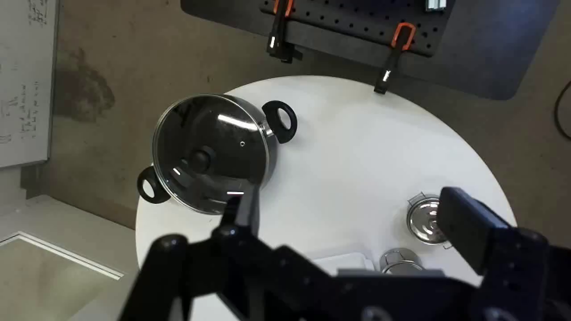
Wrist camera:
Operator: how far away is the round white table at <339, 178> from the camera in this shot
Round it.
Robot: Approx. 0.7 m.
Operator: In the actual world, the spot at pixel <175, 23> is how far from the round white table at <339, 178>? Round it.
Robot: Approx. 1.4 m.
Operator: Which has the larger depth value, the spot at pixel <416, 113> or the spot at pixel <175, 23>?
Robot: The spot at pixel <175, 23>.
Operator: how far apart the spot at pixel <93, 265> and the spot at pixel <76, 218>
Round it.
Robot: Approx. 0.5 m.
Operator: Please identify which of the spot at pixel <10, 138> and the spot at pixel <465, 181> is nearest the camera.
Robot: The spot at pixel <465, 181>.
